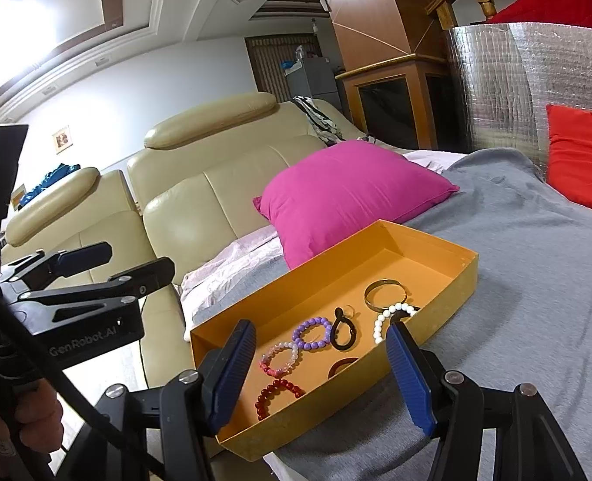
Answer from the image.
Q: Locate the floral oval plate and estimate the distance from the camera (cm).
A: No floral oval plate in view
Q: At what distance from the camera does the magenta pillow at [349, 192] appear, in cm? No need to be exact. Number only.
A: 51
Q: Between the spot at [132, 108] and the spot at [263, 45], which is further from where the shot was taken?
A: spot at [263, 45]
Q: How far is the spot at [232, 35] from where the picture was taken, in cm? No need to be exact. Number only.
A: 354
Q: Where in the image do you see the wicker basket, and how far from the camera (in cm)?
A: Can't see any wicker basket
Q: I'm wondering how far the spot at [517, 216] is from the tray at [445, 296]. Give it in cm. No need to be exact. Number only.
A: 36
